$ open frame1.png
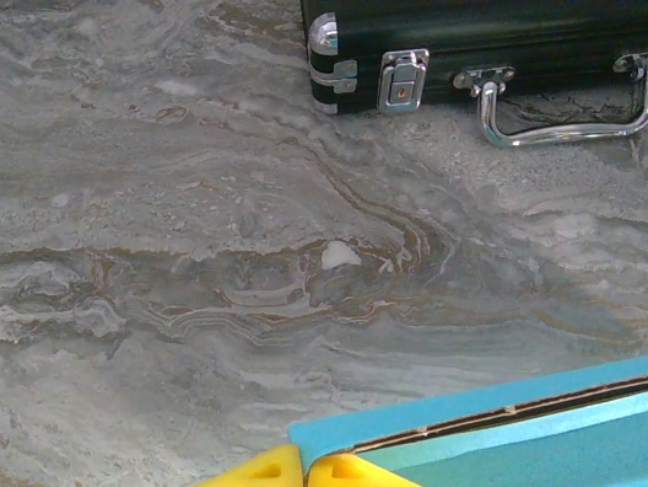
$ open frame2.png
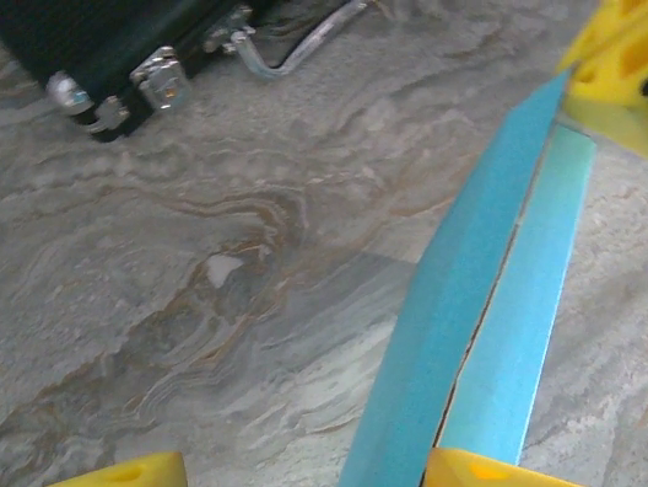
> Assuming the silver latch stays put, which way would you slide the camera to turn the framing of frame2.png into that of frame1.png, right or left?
left
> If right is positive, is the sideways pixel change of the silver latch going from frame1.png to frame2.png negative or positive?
negative
